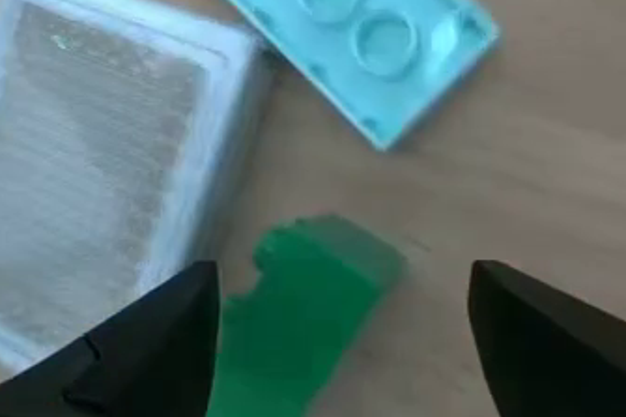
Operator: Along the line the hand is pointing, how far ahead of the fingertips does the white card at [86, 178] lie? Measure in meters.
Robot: 0.031
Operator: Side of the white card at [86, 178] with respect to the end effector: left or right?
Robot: left
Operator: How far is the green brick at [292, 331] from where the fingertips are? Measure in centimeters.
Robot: 1.3
